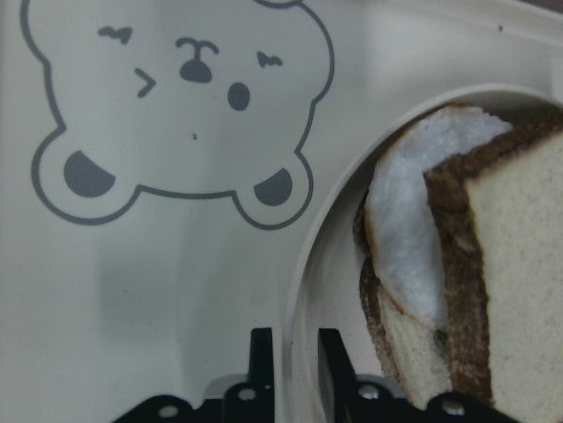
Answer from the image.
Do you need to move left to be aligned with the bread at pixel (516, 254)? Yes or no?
no
